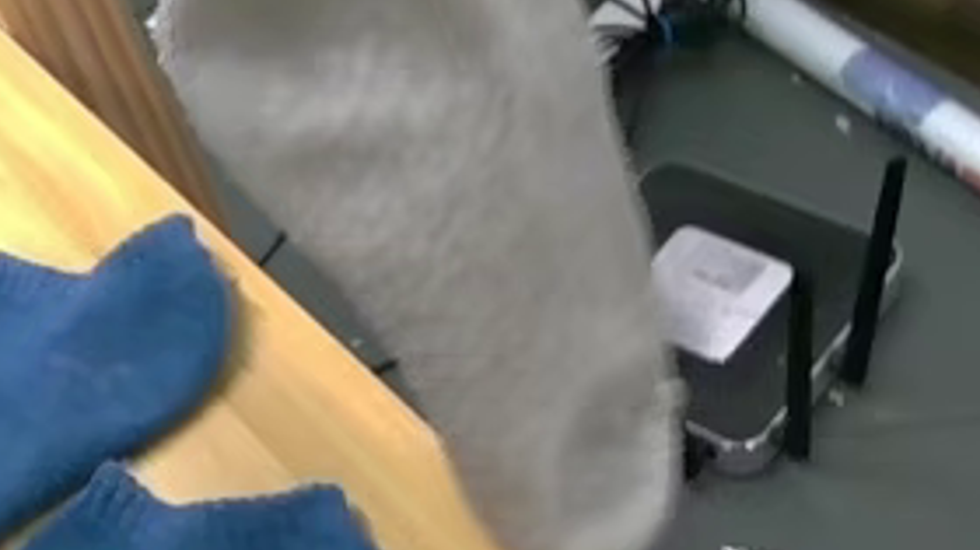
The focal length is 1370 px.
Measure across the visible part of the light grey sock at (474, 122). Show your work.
Physical size ≈ 5.9 cm
Opposite edges: (305, 247), (590, 38)
Size in pixels = √((590 − 305)² + (247 − 38)²) = 353 px
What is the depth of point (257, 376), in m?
0.355
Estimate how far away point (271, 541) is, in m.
0.319
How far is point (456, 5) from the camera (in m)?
0.203
